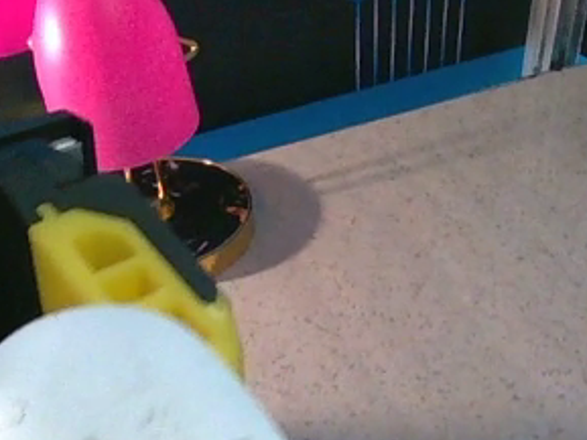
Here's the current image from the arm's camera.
**What's the depth to the spot at (352, 260)?
A. 11.9 inches
B. 22.8 inches**
B.

**What's the depth to the spot at (338, 163)?
A. 27.0 inches
B. 13.3 inches**
A.

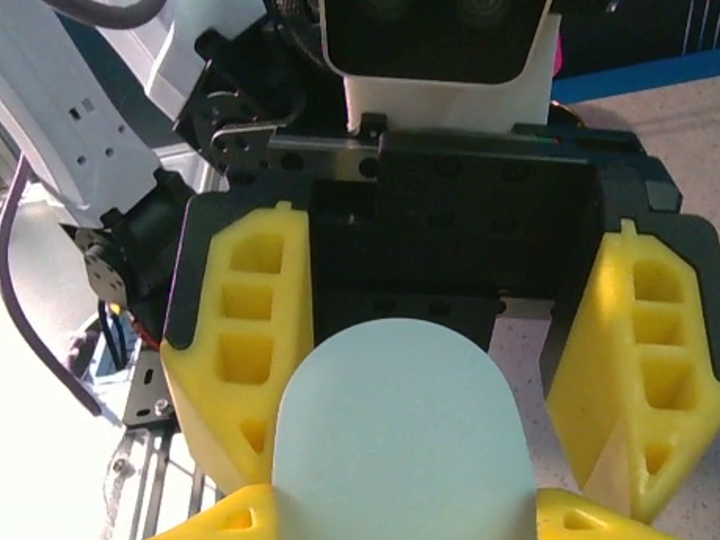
**What's the depth to the spot at (269, 349)?
A. 8.3 inches
B. 1.5 inches
C. 4.7 inches
D. 2.7 inches**
C.

**What's the depth to the spot at (14, 190)?
A. 66.0 inches
B. 7.9 inches
C. 32.5 inches
D. 16.0 inches**
D.

